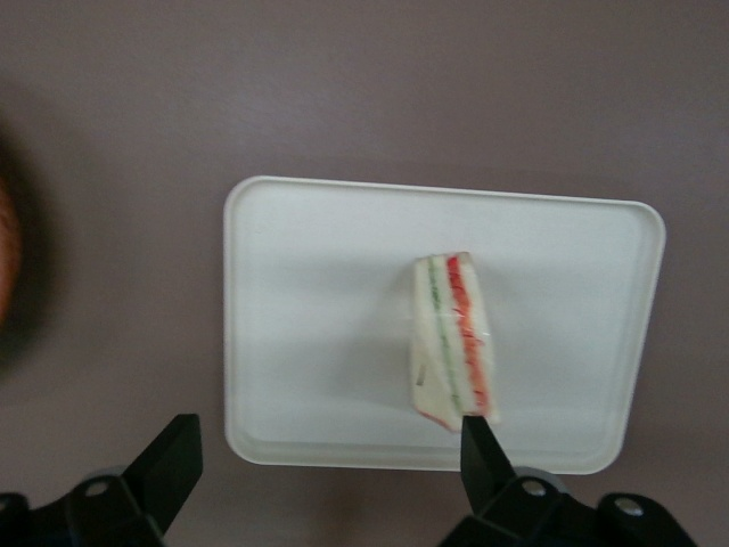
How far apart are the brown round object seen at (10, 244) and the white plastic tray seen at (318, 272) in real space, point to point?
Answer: 24 centimetres
